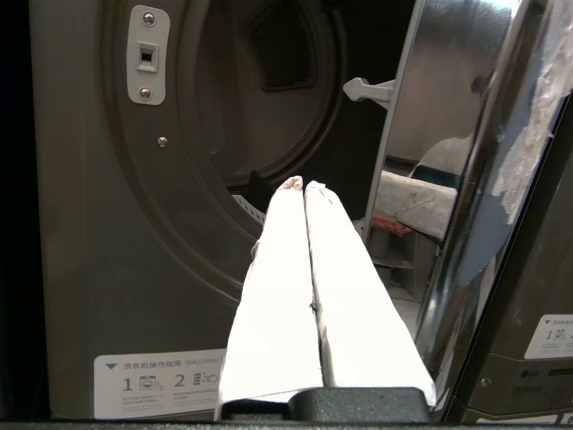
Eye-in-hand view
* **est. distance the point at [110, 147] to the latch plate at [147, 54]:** 9.0 centimeters
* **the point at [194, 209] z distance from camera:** 41.2 centimeters
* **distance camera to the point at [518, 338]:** 68.1 centimeters
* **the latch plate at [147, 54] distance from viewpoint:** 34.3 centimeters
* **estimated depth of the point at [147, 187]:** 37.9 centimeters
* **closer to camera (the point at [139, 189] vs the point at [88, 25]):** the point at [88, 25]
